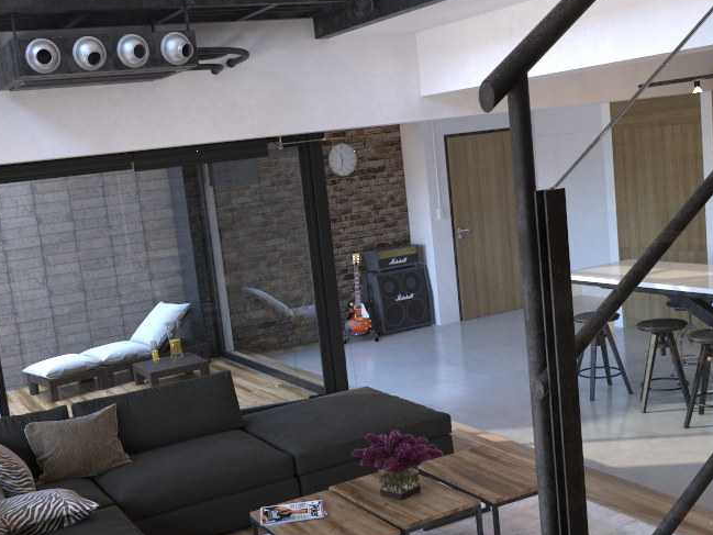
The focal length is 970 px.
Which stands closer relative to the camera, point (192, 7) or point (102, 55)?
point (102, 55)

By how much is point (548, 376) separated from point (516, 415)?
20.8 ft

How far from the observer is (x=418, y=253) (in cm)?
1109

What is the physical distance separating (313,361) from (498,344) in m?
2.92

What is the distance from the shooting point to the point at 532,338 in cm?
115

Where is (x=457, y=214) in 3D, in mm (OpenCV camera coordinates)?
(1145, -594, 11120)

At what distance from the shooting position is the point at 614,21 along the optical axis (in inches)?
212

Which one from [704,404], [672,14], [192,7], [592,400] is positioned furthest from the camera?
[192,7]

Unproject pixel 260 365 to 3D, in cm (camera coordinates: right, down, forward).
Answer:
(-73, 75, 741)

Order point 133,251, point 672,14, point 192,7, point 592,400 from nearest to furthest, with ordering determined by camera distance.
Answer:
point 592,400 < point 672,14 < point 192,7 < point 133,251

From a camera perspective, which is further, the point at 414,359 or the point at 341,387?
the point at 414,359

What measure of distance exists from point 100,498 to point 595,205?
161 inches

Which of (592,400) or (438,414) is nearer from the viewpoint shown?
(592,400)

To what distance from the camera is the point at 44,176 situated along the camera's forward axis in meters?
6.32

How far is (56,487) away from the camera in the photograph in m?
4.90

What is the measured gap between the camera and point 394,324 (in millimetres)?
10934

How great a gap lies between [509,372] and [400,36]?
3207 millimetres

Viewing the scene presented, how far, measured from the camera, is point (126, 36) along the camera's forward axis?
5.35 metres

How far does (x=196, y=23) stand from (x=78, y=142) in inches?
42.8

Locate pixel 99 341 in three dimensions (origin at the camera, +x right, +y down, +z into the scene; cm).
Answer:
(-190, 54, 714)

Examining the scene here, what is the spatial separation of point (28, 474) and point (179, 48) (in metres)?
2.41

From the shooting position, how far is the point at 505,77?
3.61 ft

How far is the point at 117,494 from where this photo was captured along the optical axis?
4809 mm
